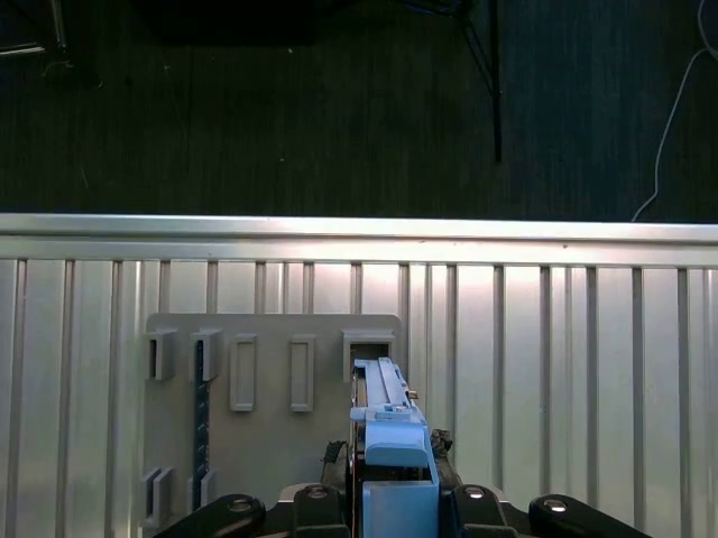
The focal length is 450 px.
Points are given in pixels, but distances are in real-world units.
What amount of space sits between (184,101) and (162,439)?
1.091 m

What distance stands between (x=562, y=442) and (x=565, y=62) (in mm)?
1208

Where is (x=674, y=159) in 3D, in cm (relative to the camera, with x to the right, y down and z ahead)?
(88.6, -32.2, 123.2)

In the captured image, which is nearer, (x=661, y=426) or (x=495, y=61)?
(x=661, y=426)

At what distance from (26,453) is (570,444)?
1.469ft

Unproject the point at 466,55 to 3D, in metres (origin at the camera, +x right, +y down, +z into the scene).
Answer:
(0.297, -0.607, 1.222)

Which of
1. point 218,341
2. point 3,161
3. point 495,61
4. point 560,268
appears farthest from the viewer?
point 3,161

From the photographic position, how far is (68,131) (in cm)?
119.4

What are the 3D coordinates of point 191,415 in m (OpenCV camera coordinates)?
(-0.134, 0.113, 0.352)

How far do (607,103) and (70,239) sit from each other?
1.353m

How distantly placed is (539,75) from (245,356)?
1228 millimetres

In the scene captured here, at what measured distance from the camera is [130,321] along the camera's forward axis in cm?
36.3

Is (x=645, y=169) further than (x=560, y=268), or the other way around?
(x=645, y=169)

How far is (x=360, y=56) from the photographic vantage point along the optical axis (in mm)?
1215

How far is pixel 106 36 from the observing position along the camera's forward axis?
1.204m

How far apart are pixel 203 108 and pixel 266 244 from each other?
100.0 centimetres

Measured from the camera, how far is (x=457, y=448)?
36.6 centimetres

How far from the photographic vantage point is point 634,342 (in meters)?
0.372

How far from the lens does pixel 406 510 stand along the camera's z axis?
0.120m

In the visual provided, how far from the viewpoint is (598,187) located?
121.9cm

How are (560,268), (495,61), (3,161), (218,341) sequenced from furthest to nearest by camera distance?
(3,161), (495,61), (560,268), (218,341)

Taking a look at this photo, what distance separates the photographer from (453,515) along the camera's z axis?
0.106 m

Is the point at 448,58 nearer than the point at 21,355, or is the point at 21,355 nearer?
the point at 21,355
